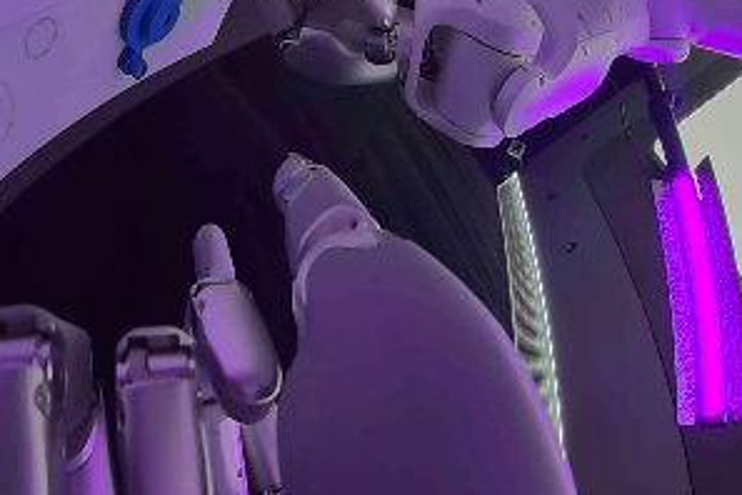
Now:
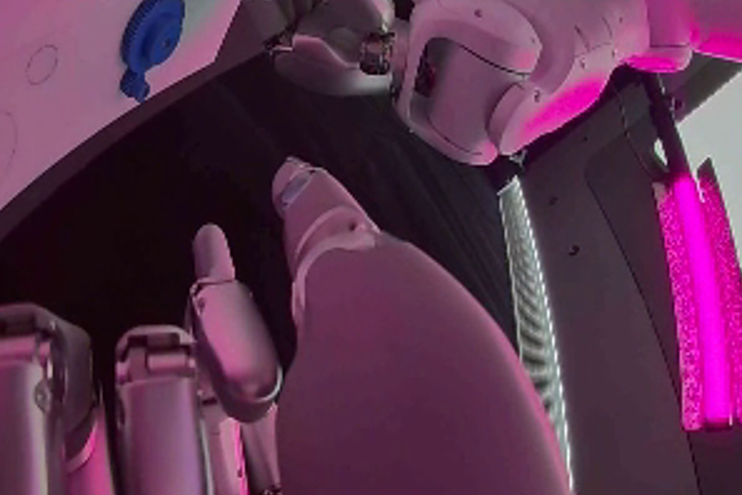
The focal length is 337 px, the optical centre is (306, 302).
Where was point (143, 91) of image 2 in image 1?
[141, 69]
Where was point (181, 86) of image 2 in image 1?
[179, 66]
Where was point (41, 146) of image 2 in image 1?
[38, 120]
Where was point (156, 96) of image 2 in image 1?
[153, 75]
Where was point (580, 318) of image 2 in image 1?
[577, 315]
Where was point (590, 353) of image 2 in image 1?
[586, 350]
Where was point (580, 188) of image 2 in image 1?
[579, 186]
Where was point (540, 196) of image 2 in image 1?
[539, 192]
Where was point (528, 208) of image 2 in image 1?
[526, 203]
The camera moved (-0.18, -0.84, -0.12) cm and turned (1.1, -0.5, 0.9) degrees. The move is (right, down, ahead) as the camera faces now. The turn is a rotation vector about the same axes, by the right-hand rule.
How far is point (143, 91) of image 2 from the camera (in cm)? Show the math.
Same point in image 1: (141, 69)
Lens distortion: too large to triangulate
Estimated depth: about 24.5 cm
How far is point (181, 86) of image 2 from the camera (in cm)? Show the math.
Same point in image 1: (179, 66)
Lens distortion: too large to triangulate
Estimated depth: about 35.4 cm
